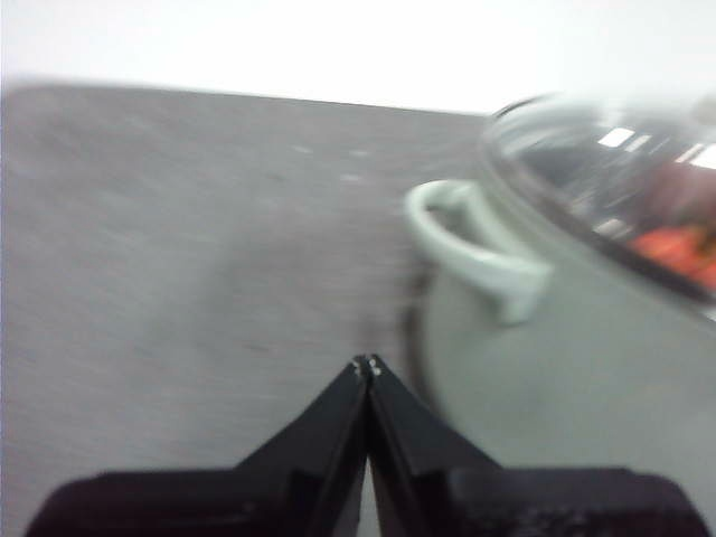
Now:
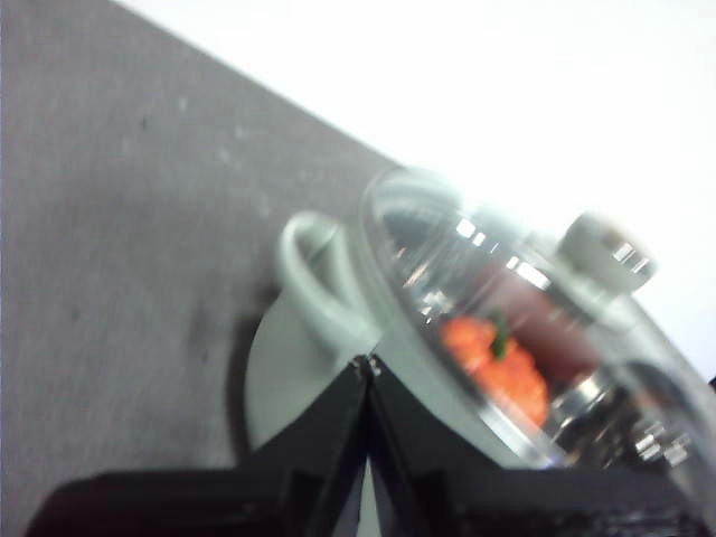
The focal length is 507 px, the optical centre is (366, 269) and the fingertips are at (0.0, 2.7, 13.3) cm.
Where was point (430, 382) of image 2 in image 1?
[632, 299]
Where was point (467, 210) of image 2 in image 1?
[613, 118]
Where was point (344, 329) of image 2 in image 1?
[504, 273]
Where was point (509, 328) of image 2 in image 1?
[713, 221]
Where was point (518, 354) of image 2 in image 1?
out of view
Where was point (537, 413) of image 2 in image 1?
out of view
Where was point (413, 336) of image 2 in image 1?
[596, 257]
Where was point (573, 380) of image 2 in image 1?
out of view
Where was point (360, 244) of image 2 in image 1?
[496, 187]
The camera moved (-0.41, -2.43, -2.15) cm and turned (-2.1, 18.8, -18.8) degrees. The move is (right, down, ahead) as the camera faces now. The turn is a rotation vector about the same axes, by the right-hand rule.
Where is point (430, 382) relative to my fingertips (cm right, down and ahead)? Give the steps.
In image 1: (632, 299)
Lens distortion: small
Corrected for the turn = (632, 299) rotated by (2.1, -18.8, 18.8) degrees = (430, 328)
Disparity in y = 328 - 382 = -54 px
Pixels from centre = 328 - 269 = 59 px
Depth = (focal length * move down - pixels from centre * move ahead) / disparity = (507 * (-2.43) - 59 * (-2.15)) / (-54) = (-1232.01 - (-126.85)) / (-54) = -1105.16 / (-54) = 20.5 cm
Right of the camera = (x - centre x) * depth / focal length = (430 - 366) * 20.5 / 507 = 2.6 cm
Down from the camera = (y - centre y) * depth / focal length = (382 - 269) * 20.5 / 507 = 4.6 cm
Offset = (right, down, depth) - fingertips = (2.6, 4.6, 20.5) - (0.0, 2.7, 13.3) = (2.6, 1.9, 7.2) cm
Would closing now pinch that exact spot? no
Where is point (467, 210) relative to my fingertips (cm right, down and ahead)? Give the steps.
In image 1: (613, 118)
Lens distortion: small
Corrected for the turn = (613, 118) rotated by (2.1, -18.8, 18.8) degrees = (467, 169)
Disparity in y = 169 - 210 = -41 px
Pixels from centre = 169 - 269 = -100 px
Depth = (focal length * move down - pixels from centre * move ahead) / disparity = (507 * (-2.43) - (-100) * (-2.15)) / (-41) = (-1232.01 - 215) / (-41) = -1447.01 / (-41) = 35.3 cm
Right of the camera = (x - centre x) * depth / focal length = (467 - 366) * 35.3 / 507 = 7.0 cm
Down from the camera = (y - centre y) * depth / focal length = (210 - 269) * 35.3 / 507 = -4.1 cm
Offset = (right, down, depth) - fingertips = (7.0, -4.1, 35.3) - (0.0, 2.7, 13.3) = (7.0, -6.8, 22.0) cm
Would closing now pinch that exact spot? no
